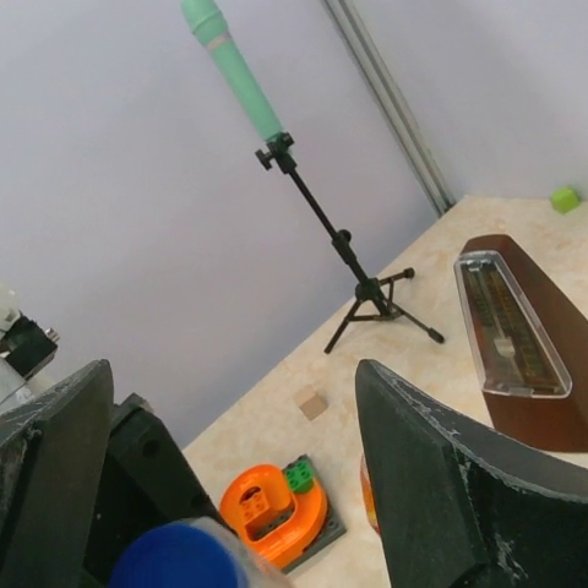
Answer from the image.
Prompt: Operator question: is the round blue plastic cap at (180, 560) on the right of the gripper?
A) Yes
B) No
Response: B

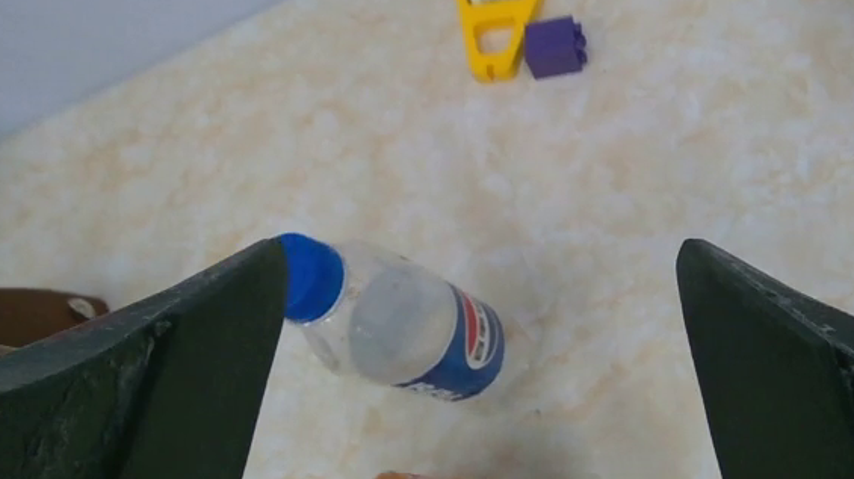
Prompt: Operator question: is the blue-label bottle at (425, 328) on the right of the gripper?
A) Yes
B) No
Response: B

